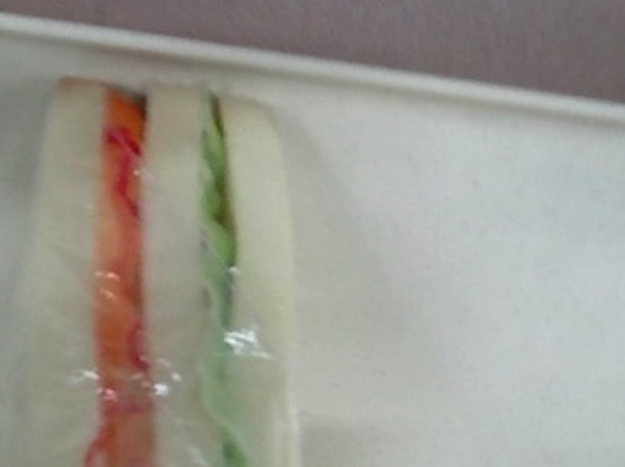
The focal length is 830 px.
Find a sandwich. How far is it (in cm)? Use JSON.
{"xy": [163, 416], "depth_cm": 14.2}
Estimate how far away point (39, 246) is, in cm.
15.3
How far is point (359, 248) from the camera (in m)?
0.195
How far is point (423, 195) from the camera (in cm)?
19.2
